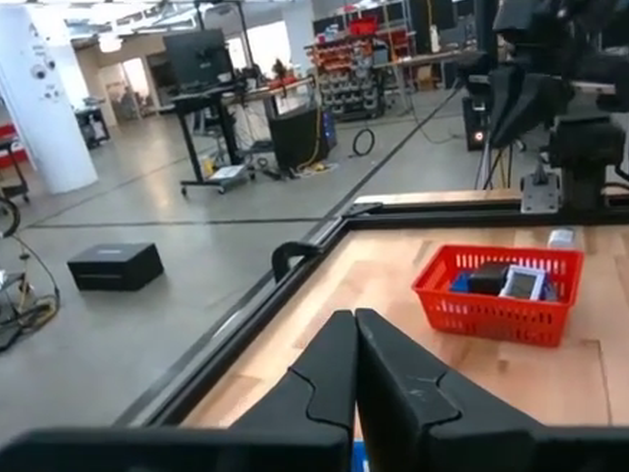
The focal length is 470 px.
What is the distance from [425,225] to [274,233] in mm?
2511

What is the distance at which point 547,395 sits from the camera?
38.8cm

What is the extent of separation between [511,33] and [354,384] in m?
0.49

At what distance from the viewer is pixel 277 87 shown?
4925mm

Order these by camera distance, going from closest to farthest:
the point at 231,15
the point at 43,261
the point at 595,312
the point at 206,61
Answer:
the point at 595,312 → the point at 43,261 → the point at 206,61 → the point at 231,15

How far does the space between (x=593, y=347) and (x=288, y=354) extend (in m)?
0.30

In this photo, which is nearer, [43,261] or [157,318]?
[157,318]

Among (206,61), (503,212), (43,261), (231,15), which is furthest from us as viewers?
(231,15)

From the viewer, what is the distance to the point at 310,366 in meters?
0.07

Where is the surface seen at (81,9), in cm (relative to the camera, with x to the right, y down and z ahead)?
(-263.6, -255.9, 525.4)

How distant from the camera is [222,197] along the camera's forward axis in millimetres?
4277

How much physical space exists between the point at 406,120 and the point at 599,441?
5.76 m

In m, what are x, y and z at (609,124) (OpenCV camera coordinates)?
(0.388, -0.146, 0.613)

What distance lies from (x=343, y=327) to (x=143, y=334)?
243.6cm

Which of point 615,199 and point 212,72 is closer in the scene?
point 615,199

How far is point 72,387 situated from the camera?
2017mm

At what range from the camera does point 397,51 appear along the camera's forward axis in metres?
5.31

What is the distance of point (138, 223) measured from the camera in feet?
13.32

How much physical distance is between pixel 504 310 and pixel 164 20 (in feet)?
19.35

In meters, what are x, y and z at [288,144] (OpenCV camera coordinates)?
(-0.249, -0.869, 4.473)

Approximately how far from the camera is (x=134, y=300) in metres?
2.71

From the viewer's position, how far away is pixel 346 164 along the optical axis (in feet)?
14.65
